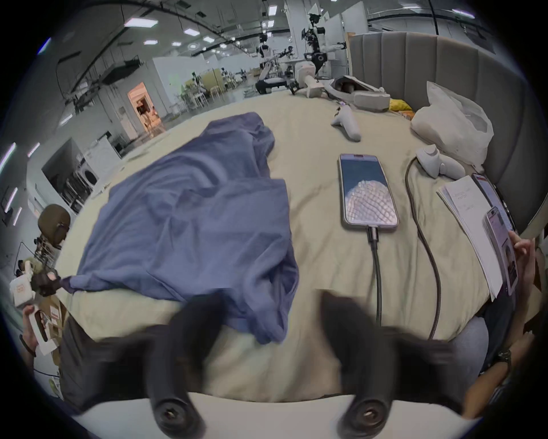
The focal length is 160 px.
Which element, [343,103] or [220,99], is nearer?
[343,103]

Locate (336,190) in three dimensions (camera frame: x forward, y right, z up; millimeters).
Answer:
(216, 89, 41)

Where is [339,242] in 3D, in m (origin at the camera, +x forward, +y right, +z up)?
(0.170, 0.073, -0.025)

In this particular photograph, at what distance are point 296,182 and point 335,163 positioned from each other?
8.1cm

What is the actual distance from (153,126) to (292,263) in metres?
7.809

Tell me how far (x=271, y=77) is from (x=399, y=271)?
4345 millimetres

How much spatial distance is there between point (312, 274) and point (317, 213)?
0.079 metres

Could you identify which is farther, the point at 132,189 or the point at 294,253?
the point at 132,189

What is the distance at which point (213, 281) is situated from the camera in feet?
0.494

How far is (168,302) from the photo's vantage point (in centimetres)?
15.8

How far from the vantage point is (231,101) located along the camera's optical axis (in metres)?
3.432

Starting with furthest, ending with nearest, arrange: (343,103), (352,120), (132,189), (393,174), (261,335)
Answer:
1. (343,103)
2. (132,189)
3. (352,120)
4. (393,174)
5. (261,335)

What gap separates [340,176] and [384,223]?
103 mm

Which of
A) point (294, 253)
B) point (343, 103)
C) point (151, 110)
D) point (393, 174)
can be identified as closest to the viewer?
point (294, 253)

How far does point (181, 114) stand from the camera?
14.262ft

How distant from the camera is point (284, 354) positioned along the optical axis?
0.112 metres

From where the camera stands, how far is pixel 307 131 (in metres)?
0.342

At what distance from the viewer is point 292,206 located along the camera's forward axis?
0.213m

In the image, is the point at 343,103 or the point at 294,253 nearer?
the point at 294,253

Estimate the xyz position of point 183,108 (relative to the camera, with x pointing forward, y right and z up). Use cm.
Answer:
(441.0, -332.8, 407.2)

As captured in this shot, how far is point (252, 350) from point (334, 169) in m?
0.268

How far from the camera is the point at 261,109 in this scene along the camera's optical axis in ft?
1.778

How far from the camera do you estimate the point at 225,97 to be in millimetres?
4142
